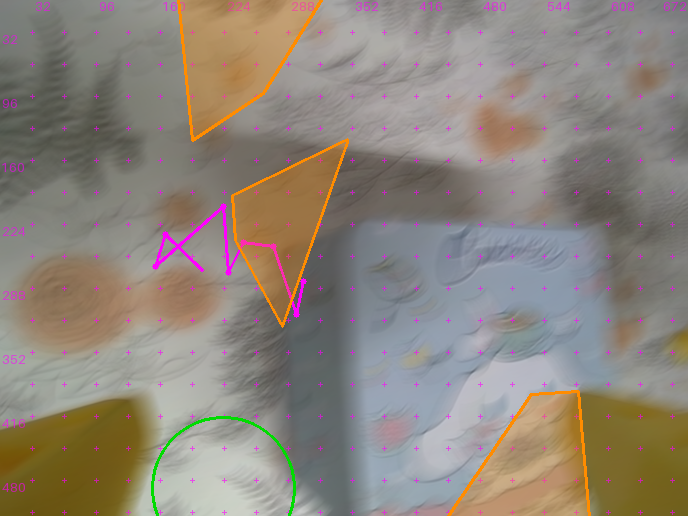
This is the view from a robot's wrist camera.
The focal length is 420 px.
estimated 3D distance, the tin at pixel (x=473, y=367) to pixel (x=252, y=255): 11.6 cm
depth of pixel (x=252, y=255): 20.9 cm
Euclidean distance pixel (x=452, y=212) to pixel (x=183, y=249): 17.6 cm
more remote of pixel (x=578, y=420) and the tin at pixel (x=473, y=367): the tin at pixel (x=473, y=367)
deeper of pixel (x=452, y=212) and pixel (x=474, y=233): pixel (x=452, y=212)
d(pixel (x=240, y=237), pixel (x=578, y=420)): 16.3 cm
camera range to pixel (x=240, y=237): 20.7 cm
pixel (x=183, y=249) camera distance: 19.2 cm
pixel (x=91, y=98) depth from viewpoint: 17.8 cm
